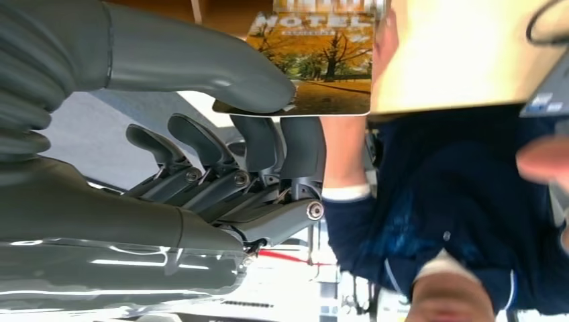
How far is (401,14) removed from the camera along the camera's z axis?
327 mm

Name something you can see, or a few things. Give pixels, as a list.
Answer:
- card [322, 64]

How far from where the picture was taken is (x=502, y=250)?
50.7cm
